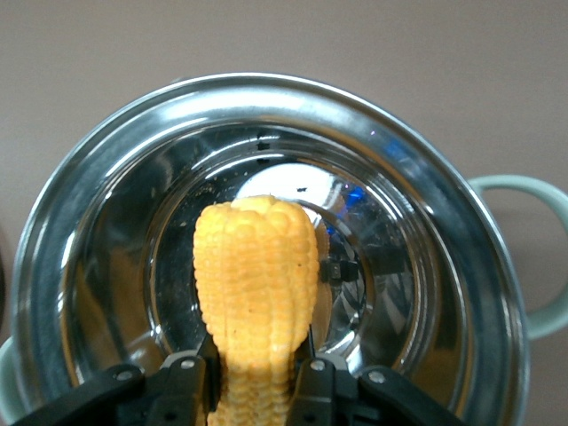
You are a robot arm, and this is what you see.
which of the corn seen at (257, 294) and the spot at pixel (479, 331) does the camera see from farther away
spot at pixel (479, 331)

what is distance of the spot at pixel (215, 334) to the camera
In centimeters, please. Round it. Leave out the unit.
13

Is the spot at pixel (11, 187) in front of the spot at pixel (526, 42), as seen from the camera? Reply YES or NO.
NO

With the spot at pixel (550, 357) as zero, what's the depth of the spot at pixel (11, 154), in centimeters? Round it. Leave out the unit.
9

distance camera the spot at pixel (15, 374)
In centimeters, please. Round it. Leave out the unit.
17

How distant is the spot at pixel (215, 334) from the spot at pixel (11, 154), in centimeters? Round it. Leave out the unit.
34

what's the real distance the spot at pixel (11, 187) to the corn seen at (257, 294)
In centimeters, please. Round it. Leave out the unit.
35

